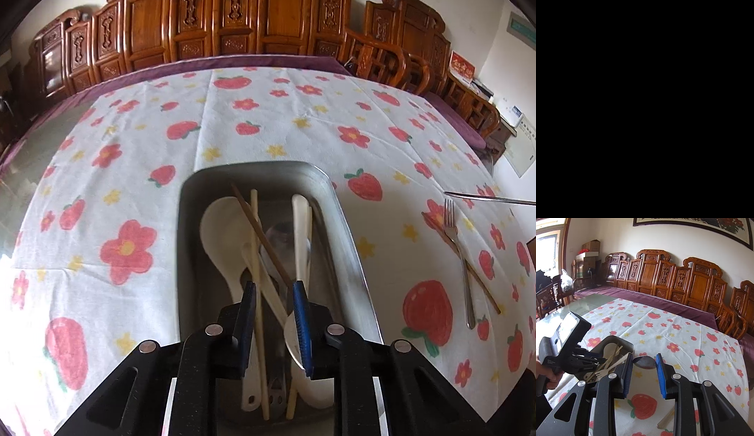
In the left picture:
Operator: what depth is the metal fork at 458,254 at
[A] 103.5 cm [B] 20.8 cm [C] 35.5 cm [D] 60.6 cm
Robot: [B]
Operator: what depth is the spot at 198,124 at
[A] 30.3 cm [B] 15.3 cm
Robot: [A]
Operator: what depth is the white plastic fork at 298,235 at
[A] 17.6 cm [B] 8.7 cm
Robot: [A]
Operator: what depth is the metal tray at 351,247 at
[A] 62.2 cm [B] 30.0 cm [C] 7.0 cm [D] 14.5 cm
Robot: [D]
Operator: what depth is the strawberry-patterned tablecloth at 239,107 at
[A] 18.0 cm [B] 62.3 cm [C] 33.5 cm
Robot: [C]
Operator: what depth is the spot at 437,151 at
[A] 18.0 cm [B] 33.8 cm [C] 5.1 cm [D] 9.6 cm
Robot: [B]
